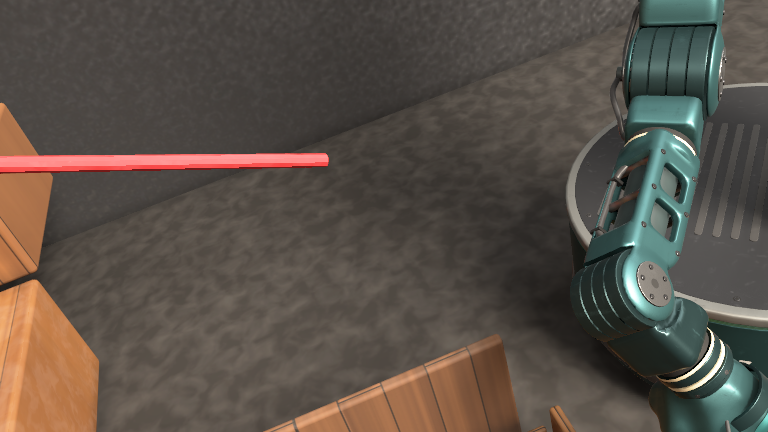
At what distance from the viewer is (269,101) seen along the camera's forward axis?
1.760m

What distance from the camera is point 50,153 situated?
1.666 meters

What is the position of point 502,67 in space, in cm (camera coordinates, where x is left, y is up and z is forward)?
(-32.4, 40.5, 190.8)

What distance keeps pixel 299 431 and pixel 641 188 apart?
42.2 cm

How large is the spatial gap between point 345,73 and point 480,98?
1.178 feet

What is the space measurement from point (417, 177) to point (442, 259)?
29.9cm

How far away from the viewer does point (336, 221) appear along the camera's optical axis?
1.570 metres

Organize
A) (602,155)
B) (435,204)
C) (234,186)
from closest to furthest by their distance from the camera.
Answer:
1. (602,155)
2. (435,204)
3. (234,186)

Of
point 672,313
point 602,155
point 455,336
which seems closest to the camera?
point 672,313

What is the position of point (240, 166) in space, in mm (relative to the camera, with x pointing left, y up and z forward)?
(211, 73, 1029)

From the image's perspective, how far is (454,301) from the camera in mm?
1290

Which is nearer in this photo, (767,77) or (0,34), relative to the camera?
(0,34)

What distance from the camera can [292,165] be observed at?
1072 millimetres

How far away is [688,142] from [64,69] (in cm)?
138.6

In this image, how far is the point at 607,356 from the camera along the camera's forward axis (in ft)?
3.658

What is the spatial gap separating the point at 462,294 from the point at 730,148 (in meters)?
0.513

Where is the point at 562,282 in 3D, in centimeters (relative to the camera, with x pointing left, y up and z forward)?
(-32.2, -12.0, 126.1)

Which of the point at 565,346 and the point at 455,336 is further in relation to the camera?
the point at 455,336

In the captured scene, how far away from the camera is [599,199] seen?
1.033 metres

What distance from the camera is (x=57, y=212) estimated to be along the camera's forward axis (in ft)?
5.747

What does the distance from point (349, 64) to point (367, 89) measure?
8.7 centimetres

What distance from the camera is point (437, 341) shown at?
1.226m

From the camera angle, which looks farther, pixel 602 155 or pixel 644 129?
pixel 602 155
